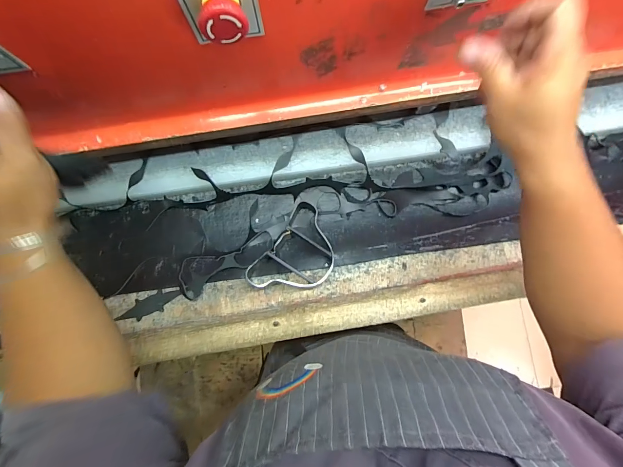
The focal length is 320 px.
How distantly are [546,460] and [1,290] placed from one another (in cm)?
40.7

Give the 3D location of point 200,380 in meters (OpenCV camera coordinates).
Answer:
(-0.430, 0.571, 1.224)

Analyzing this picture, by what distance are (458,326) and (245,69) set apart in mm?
1270

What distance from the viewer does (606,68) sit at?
0.430m

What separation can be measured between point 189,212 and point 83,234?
153 millimetres

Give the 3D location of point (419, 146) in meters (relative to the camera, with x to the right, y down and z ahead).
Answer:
(0.161, -0.129, 0.471)

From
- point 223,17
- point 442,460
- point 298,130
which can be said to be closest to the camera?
point 442,460

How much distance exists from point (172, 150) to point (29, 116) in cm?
17.8

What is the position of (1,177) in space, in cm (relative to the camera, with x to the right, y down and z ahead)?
(-23.7, -4.3, 24.1)

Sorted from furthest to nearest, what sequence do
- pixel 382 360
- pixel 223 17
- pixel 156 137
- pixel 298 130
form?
pixel 298 130
pixel 156 137
pixel 382 360
pixel 223 17

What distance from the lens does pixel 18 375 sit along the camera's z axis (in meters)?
0.268

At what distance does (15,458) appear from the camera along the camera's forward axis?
25.2cm

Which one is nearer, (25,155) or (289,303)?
(25,155)

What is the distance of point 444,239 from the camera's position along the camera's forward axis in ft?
1.547

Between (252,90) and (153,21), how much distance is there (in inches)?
6.70

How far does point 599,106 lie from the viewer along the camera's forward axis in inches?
18.94

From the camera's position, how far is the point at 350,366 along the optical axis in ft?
0.923

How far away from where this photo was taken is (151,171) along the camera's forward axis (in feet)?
1.513

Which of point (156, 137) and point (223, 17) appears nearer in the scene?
point (223, 17)

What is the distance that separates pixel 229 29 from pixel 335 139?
0.798ft

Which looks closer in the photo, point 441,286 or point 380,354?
point 380,354

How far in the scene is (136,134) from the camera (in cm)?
40.3

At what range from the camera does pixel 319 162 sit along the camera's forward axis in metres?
0.470
